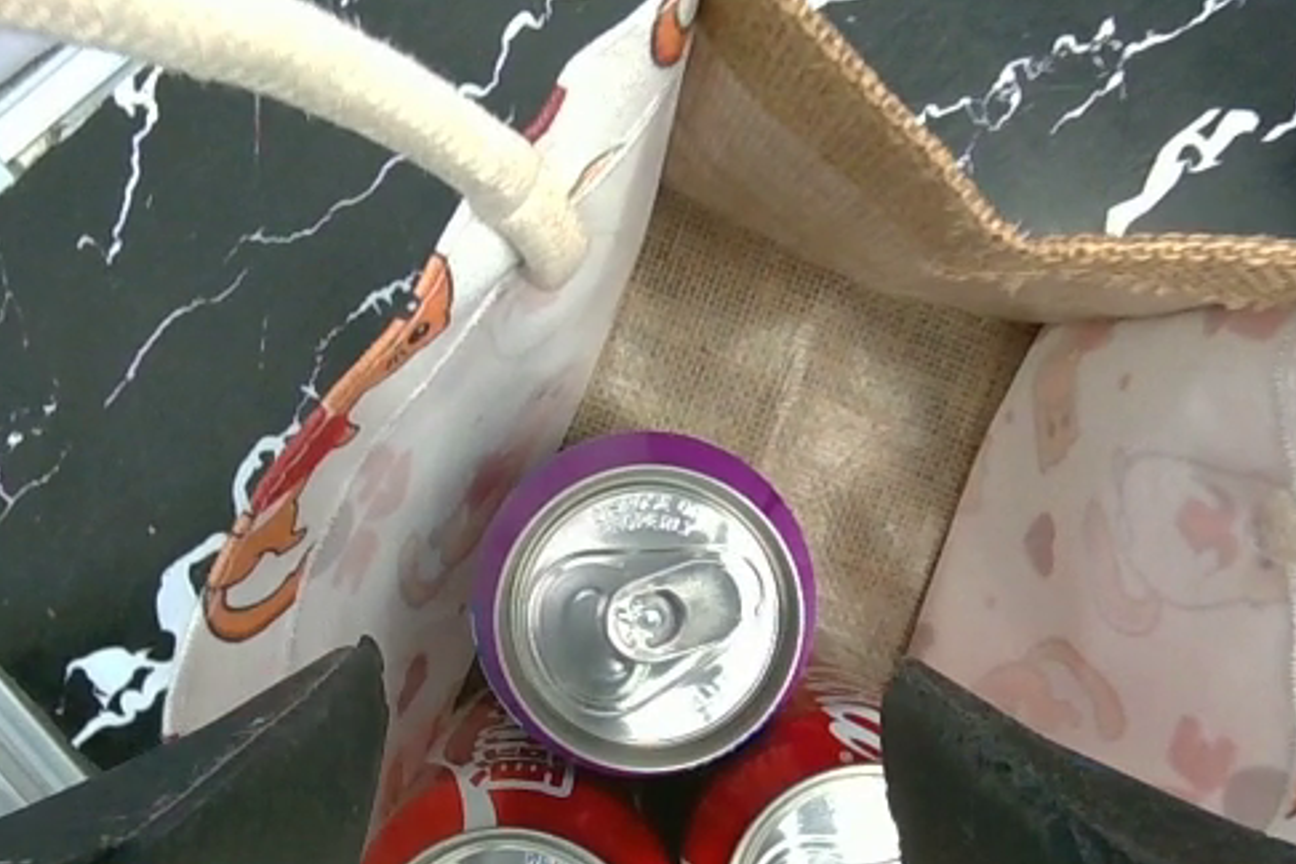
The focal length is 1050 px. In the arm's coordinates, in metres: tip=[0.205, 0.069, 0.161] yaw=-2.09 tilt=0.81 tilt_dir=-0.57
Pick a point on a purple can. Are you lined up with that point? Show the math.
Purple can: pixel (644, 609)
Where the gripper would land if lowered vertically: (620, 648)
Error right in the picture ~ 0.005 m
Error up in the picture ~ 0.006 m
Picture right, in the arm's axes = (cos(yaw), sin(yaw)) = (cos(-2.09), sin(-2.09)) = (-0.496, -0.868)
Picture up, in the arm's axes = (-sin(yaw), cos(yaw)) = (0.868, -0.496)
Move = error right * picture right + error up * picture up = 0.005 * (-0.496, -0.868) + 0.006 * (0.868, -0.496) = (0.003, -0.007) m
New position = tip + move = (0.205, 0.069) + (0.003, -0.007) = (0.208, 0.062) m
Length of the move = sqrt(0.003**2 + (-0.007)**2) = 0.008 m
Lined up (within 0.02 m)? 0.008 < 0.02, so yes
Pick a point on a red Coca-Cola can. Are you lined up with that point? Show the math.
Red Coca-Cola can: pixel (793, 854)
Where the gripper would land if lowered vertically: (620, 648)
Error right in the picture ~ 0.031 m
Error up in the picture ~ -0.038 m
Picture right, in the arm's axes = (cos(yaw), sin(yaw)) = (cos(-2.09), sin(-2.09)) = (-0.496, -0.868)
Picture up, in the arm's axes = (-sin(yaw), cos(yaw)) = (0.868, -0.496)
Move = error right * picture right + error up * picture up = 0.031 * (-0.496, -0.868) + (-0.038) * (0.868, -0.496) = (-0.048, -0.008) m
New position = tip + move = (0.205, 0.069) + (-0.048, -0.008) = (0.157, 0.061) m
Length of the move = sqrt((-0.048)**2 + (-0.008)**2) = 0.049 m
Lined up (within 0.02 m)? 0.049 >= 0.02, so no
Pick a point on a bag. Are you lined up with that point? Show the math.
Bag: pixel (822, 308)
Where the gripper would land if lowered vertically: (620, 648)
Error right in the picture ~ 0.058 m
Error up in the picture ~ 0.076 m
Picture right, in the arm's axes = (cos(yaw), sin(yaw)) = (cos(-2.09), sin(-2.09)) = (-0.496, -0.868)
Picture up, in the arm's axes = (-sin(yaw), cos(yaw)) = (0.868, -0.496)
Move = error right * picture right + error up * picture up = 0.058 * (-0.496, -0.868) + 0.076 * (0.868, -0.496) = (0.037, -0.088) m
New position = tip + move = (0.205, 0.069) + (0.037, -0.088) = (0.242, -0.019) m
Length of the move = sqrt(0.037**2 + (-0.088)**2) = 0.095 m
Lined up (within 0.02 m)? 0.095 >= 0.02, so no
